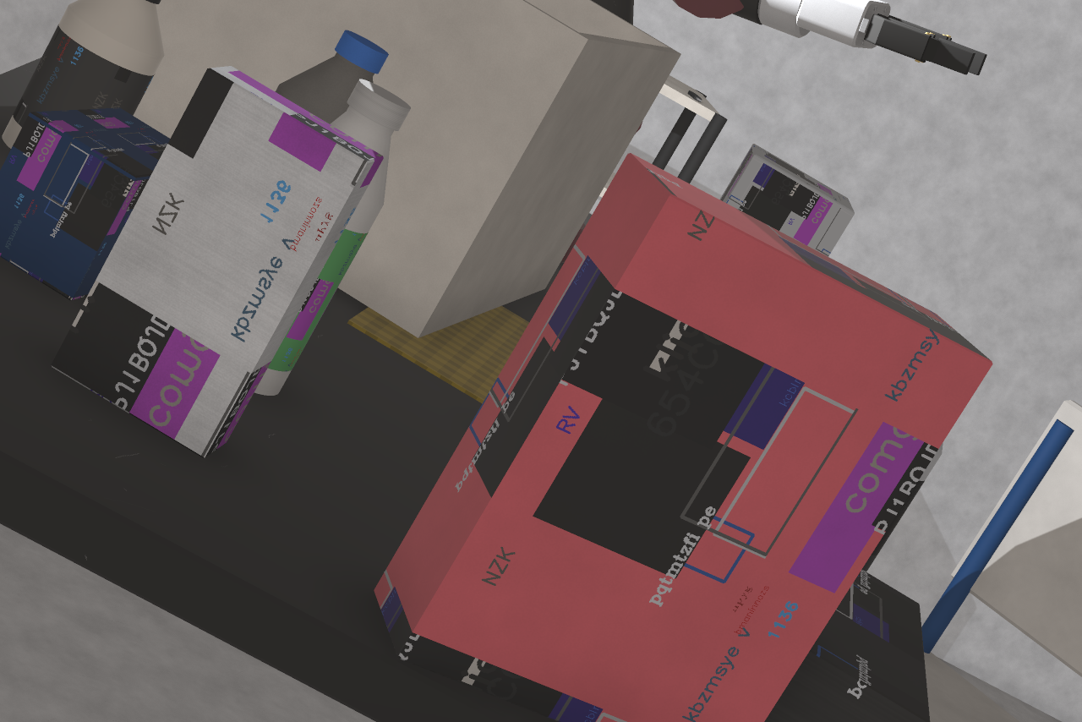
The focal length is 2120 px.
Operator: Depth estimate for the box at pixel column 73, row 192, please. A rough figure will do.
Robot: 106 cm
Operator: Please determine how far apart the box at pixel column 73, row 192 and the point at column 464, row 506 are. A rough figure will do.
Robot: 31 cm
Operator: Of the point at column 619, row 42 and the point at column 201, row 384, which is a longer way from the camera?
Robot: the point at column 619, row 42
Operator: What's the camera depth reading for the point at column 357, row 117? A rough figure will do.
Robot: 107 cm
